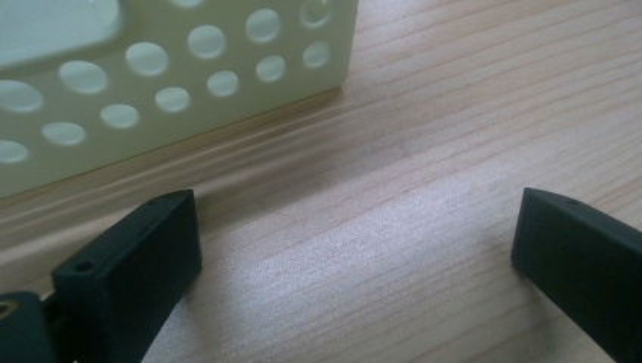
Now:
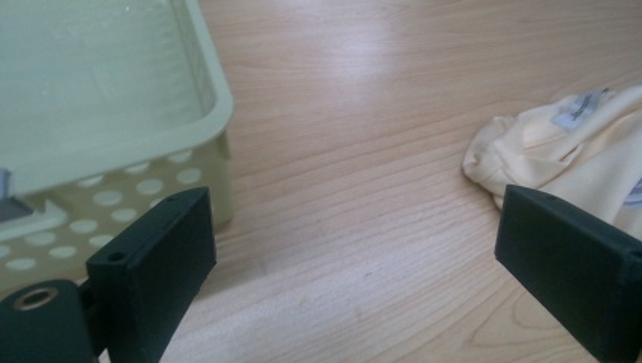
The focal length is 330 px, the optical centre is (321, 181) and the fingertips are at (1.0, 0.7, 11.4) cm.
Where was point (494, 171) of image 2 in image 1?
out of view
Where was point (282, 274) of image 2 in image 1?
[431, 155]
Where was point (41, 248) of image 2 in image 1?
[86, 103]
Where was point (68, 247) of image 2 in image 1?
[127, 107]
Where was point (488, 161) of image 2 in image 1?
out of view
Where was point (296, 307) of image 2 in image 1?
[464, 197]
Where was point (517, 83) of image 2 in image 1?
out of view
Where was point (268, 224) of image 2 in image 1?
[398, 92]
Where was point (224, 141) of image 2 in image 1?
out of view
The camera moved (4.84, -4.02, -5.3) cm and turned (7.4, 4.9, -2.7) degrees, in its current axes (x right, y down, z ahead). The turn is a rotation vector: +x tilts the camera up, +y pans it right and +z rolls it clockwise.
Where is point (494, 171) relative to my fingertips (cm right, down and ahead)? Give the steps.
Same point in image 1: out of view, so can't triangulate
Depth ≈ 19.5 cm
Right of the camera = (x − centre x) × depth / focal length = (494 − 321) × 19.5 / 330 = 10.2 cm
Down from the camera = (y − centre y) × depth / focal length = (171 − 181) × 19.5 / 330 = -0.6 cm
Offset = (right, down, depth) − fingertips = (10.2, -0.6, 19.5) − (1.0, 0.7, 11.4) = (9.2, -1.3, 8.1) cm
Is that point where the fingertips would close? no
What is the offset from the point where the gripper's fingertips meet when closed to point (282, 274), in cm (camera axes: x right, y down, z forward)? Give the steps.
Same point in image 1: (431, 155)
Lens distortion: small
With the camera's turn undone = (431, 155) rotated by (-7.4, -4.9, 2.7) degrees = (400, 202)
Parallax in x = 400 − 282 = 118 px
Pixels from centre = 400 − 321 = 79 px
Depth = (focal length × move right − pixels from centre × move ahead) / parallax = (330 × 4.84 − 79 × (-5.3)) / 118 = (1597.2 − (-418.7)) / 118 = 2015.9 / 118 = 17.1 cm
Right of the camera = (x − centre x) × depth / focal length = (282 − 321) × 17.1 / 330 = -2.0 cm
Down from the camera = (y − centre y) × depth / focal length = (274 − 181) × 17.1 / 330 = 4.8 cm
Offset = (right, down, depth) − fingertips = (-2.0, 4.8, 17.1) − (1.0, 0.7, 11.4) = (-3.0, 4.1, 5.7) cm
Is that point where the fingertips would close? no
